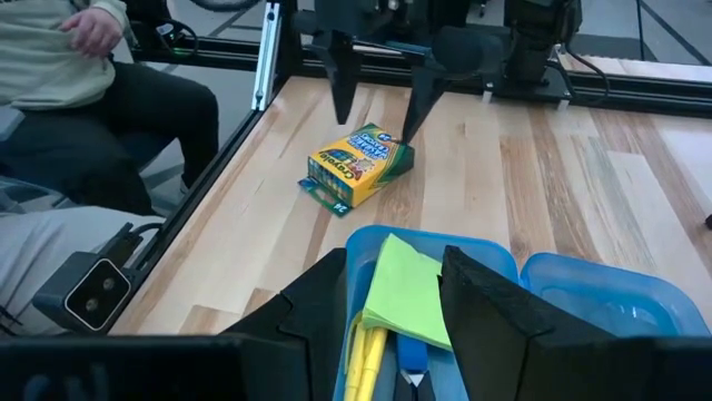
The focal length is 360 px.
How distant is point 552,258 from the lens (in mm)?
297

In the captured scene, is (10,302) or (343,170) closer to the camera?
(343,170)

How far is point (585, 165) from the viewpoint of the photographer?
1.418 ft

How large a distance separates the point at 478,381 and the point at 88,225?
2.200 feet

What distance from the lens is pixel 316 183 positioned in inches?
15.54

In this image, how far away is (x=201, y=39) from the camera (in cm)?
62.3

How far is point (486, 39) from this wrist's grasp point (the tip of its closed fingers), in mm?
219

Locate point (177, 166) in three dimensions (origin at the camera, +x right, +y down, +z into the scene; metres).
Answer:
(-0.740, -0.146, 1.456)

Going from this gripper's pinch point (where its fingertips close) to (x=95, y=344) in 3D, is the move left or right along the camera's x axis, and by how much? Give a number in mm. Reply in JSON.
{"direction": "left", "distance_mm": 36}

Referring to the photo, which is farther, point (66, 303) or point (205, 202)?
point (205, 202)

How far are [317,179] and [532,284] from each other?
0.229 meters

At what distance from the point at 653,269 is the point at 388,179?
26.4cm

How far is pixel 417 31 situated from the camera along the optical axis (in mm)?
296

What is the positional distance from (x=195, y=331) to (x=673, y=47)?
3691mm

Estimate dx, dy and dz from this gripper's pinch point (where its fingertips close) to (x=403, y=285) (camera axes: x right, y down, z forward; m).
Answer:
(0.023, 0.046, 0.173)

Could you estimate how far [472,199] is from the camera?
0.391 m

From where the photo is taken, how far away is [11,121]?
0.627 m

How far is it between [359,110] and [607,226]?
0.332 meters

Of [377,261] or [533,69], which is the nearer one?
[377,261]

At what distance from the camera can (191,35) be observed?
0.627 m

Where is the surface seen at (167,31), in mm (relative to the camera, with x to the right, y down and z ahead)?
(-323, -286, 599)

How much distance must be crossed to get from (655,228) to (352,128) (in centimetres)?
35.7

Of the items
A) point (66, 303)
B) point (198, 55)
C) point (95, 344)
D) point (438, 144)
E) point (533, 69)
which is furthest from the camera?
point (198, 55)

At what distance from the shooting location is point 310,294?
7.3 cm

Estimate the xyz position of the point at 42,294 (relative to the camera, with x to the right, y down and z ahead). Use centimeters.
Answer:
(-21.8, 6.3, 24.5)

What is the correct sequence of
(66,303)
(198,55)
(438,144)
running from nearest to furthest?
(66,303) < (438,144) < (198,55)

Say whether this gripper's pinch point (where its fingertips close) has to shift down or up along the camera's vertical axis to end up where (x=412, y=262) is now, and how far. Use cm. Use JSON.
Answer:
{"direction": "down", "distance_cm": 3.1}
